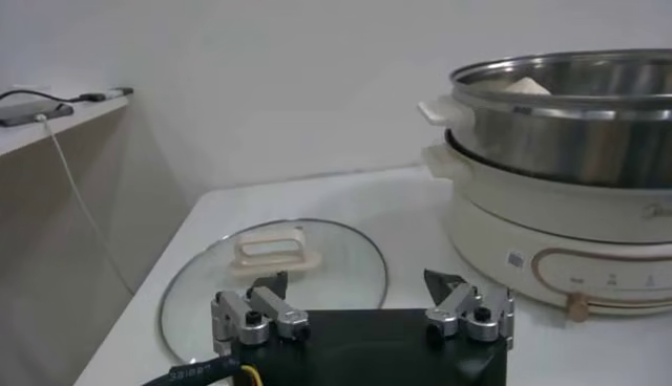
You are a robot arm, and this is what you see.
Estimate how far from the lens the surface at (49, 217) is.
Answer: The surface at (49, 217) sits about 29.1 inches away.
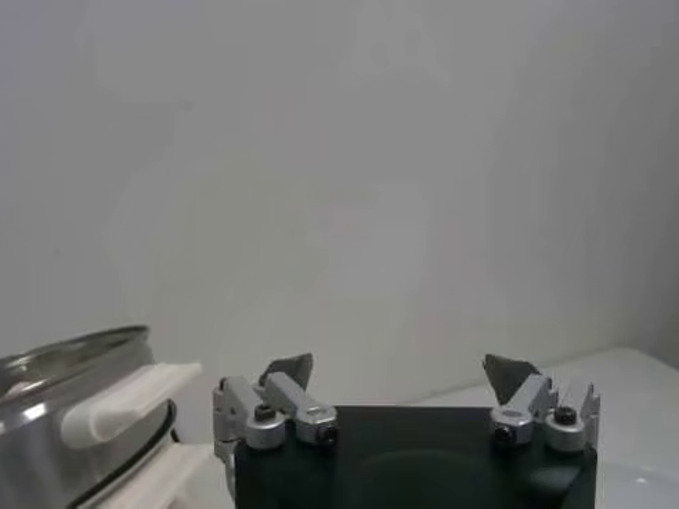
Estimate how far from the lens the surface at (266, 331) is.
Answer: The surface at (266, 331) sits about 24.2 inches away.
